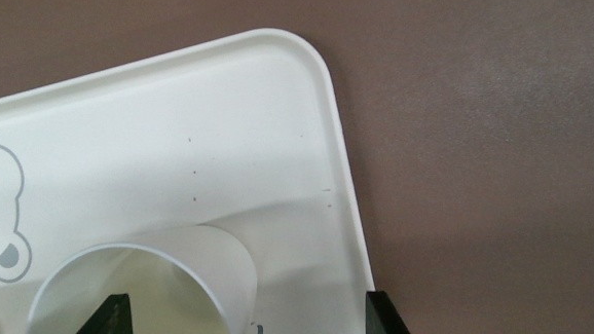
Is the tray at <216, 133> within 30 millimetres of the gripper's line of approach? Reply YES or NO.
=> NO
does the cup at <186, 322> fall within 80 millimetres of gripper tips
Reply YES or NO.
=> YES
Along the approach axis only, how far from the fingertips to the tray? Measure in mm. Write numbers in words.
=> fifty-six millimetres
